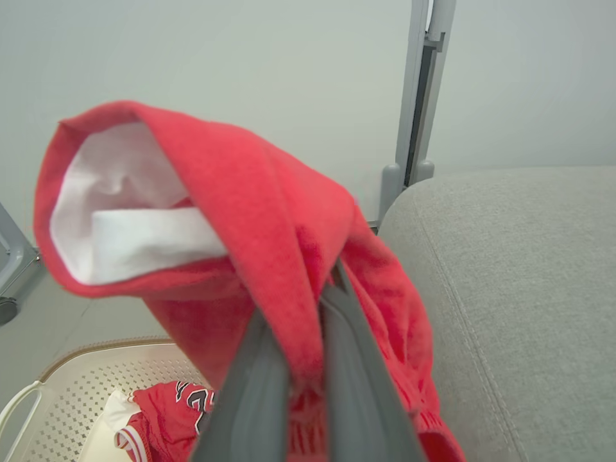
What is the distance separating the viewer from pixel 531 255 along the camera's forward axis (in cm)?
29.3

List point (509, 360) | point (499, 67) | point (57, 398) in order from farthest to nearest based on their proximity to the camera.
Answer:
1. point (499, 67)
2. point (57, 398)
3. point (509, 360)

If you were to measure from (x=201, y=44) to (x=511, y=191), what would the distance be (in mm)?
552

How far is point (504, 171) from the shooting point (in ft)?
1.479

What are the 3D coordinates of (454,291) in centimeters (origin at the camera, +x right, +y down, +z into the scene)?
(14.0, 5.8, 29.6)

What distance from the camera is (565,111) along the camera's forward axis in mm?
649

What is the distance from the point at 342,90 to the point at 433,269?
1.401 feet

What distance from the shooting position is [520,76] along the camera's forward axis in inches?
23.70

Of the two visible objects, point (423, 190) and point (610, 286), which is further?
point (423, 190)

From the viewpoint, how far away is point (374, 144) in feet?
2.240

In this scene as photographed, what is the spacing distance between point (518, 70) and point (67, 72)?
0.862m

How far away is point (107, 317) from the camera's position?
2.349 ft

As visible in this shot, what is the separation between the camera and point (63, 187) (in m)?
0.087

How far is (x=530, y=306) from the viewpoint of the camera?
0.832ft

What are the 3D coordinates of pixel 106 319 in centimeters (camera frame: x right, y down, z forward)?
(-46.4, 20.3, 71.3)

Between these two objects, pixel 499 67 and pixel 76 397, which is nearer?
pixel 76 397

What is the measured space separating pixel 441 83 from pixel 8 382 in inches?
41.18
